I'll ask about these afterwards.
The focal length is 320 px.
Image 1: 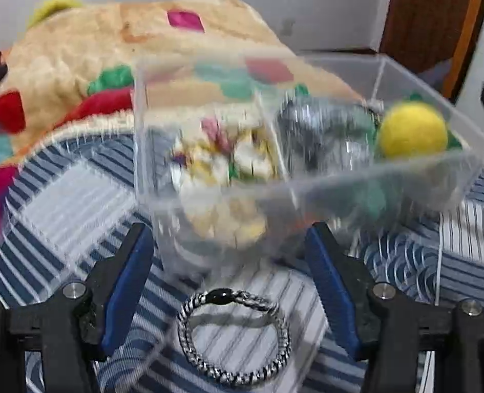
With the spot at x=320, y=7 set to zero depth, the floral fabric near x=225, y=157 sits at -146.9 centimetres.
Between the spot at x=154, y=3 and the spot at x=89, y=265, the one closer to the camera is the spot at x=89, y=265.
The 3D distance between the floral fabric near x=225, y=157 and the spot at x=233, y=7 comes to 72.8 centimetres.
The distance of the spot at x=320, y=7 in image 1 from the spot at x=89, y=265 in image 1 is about 200.0 centimetres.
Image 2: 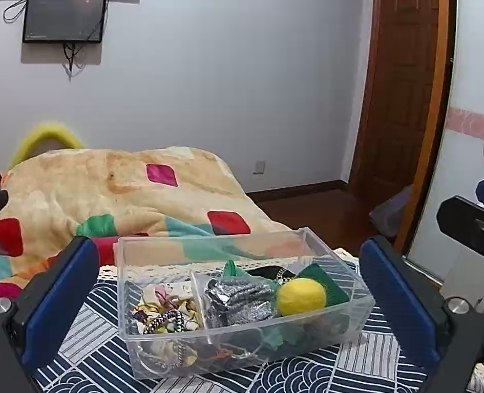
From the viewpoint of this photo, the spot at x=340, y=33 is 195.5 centimetres away.
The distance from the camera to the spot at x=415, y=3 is 160.5 centimetres.
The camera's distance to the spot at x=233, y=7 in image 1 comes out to 73.4 centimetres.
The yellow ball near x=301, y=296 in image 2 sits 27.9 centimetres from the camera.
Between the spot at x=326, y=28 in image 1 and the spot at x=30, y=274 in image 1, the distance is 211.3 centimetres.
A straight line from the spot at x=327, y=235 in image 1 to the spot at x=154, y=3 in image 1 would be 77.5 centimetres long.
